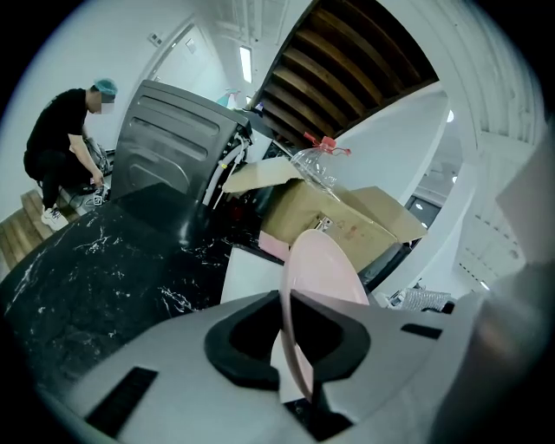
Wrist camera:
### Which object has the greater depth, the surface at (172, 251) or the surface at (325, 311)?
surface at (172, 251)

### how much deeper in the frame is the surface at (205, 177) than the surface at (184, 229)
(Unit: millimeters) Just the number.
201

### Can you tell if the surface at (297, 209) is closer to the camera than the surface at (204, 266)?
No.

### How far apart are the surface at (325, 311) and the surface at (204, 266) in real space, point to point? (Unit: millimeters) Just the number.
211

### Distance of the surface at (175, 129) from the lens? (Unit: millimeters) Just the number.
338

### Estimate the distance that separates the surface at (297, 209) and the surface at (175, 129). (Unit: millimeters) Just the number.
531

